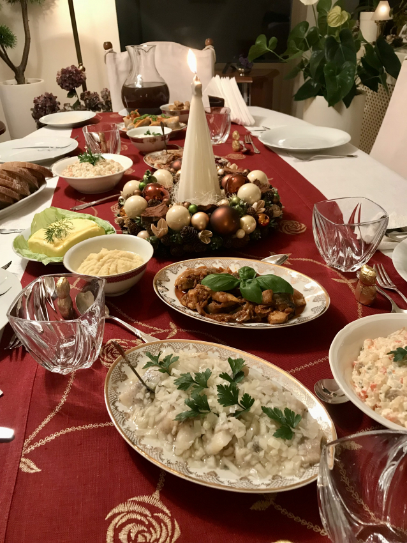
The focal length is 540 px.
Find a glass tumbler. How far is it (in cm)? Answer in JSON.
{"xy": [60, 321], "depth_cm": 57.3}
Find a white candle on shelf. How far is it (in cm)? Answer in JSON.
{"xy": [197, 151], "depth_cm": 86.6}
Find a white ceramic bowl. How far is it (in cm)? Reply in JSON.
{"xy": [111, 244], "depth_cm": 79.0}
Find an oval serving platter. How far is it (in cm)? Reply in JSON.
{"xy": [208, 473], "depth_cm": 50.3}
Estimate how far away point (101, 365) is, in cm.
63.5
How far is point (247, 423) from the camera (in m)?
0.530
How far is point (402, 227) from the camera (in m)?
0.833
